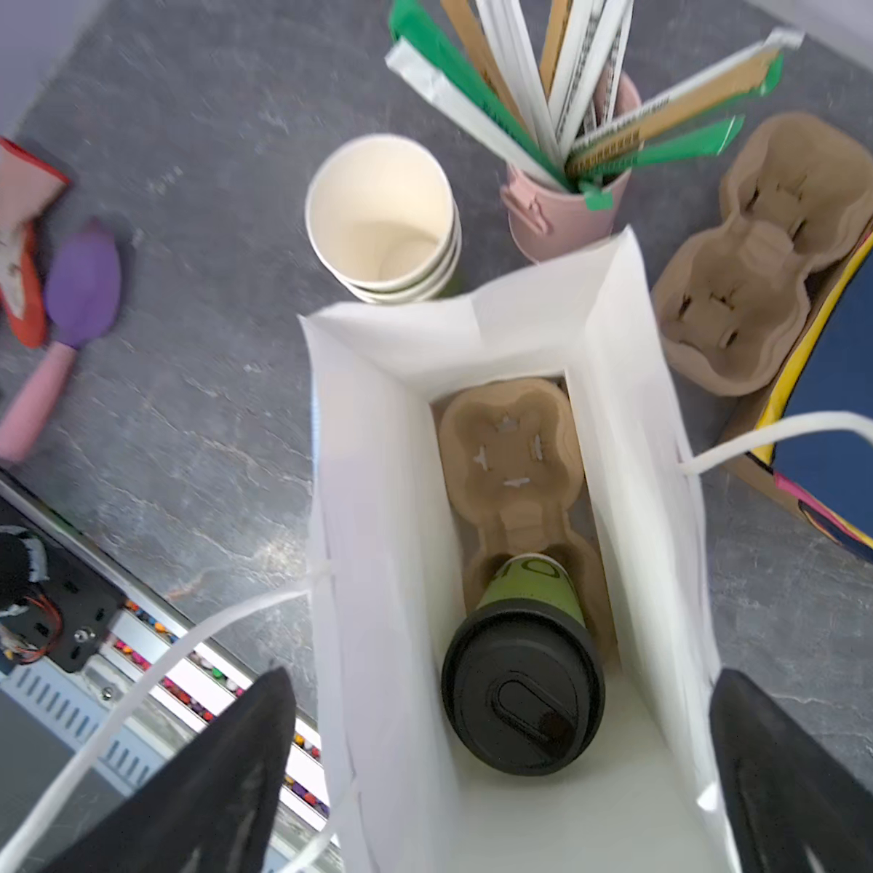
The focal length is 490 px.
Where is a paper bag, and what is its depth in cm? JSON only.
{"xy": [427, 810], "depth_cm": 20.0}
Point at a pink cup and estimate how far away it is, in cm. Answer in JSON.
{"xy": [553, 222], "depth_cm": 35.2}
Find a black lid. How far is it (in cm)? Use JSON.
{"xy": [524, 674], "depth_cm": 25.2}
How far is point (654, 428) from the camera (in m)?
0.153
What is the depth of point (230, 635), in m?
0.416
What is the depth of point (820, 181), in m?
0.393
